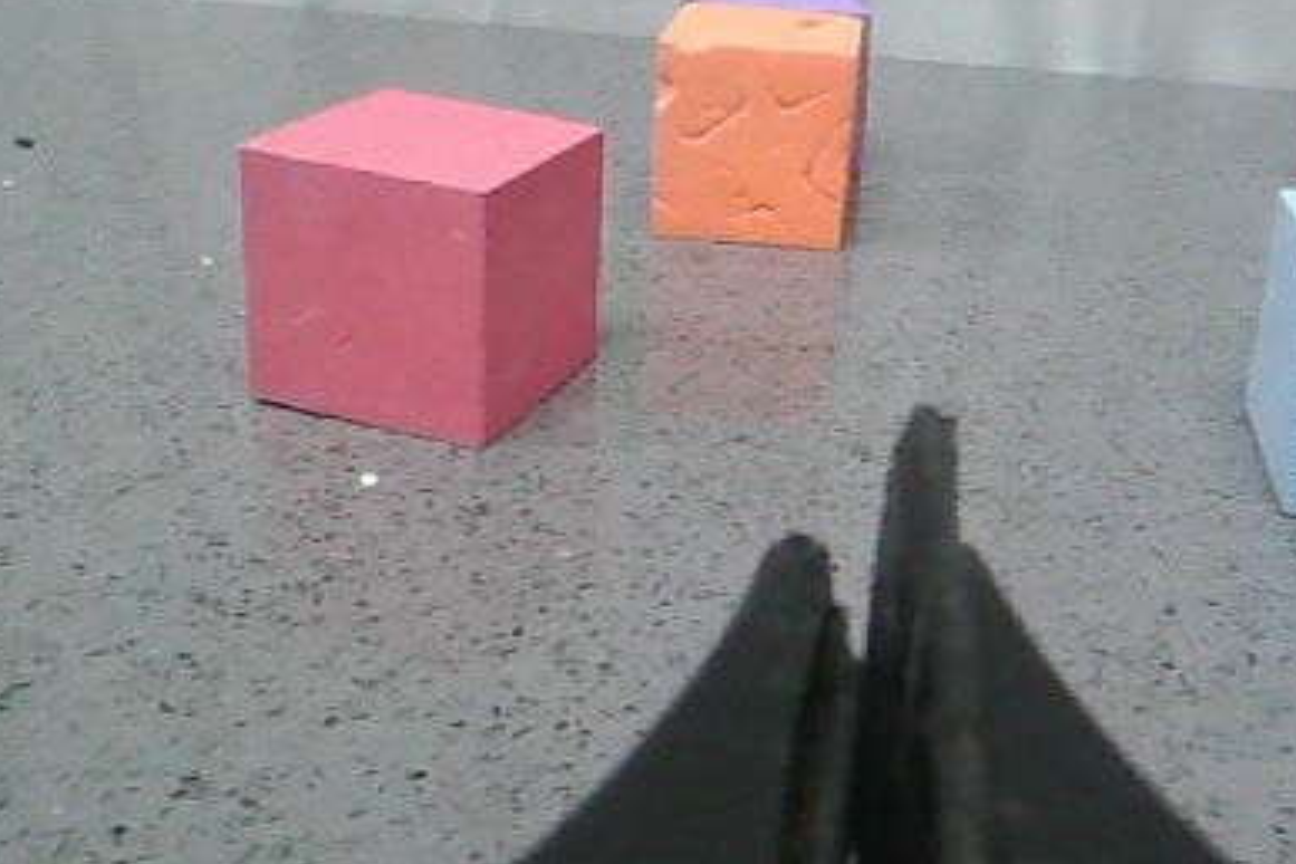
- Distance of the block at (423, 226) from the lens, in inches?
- approx. 13.9 in
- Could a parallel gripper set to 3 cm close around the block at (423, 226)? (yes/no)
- no
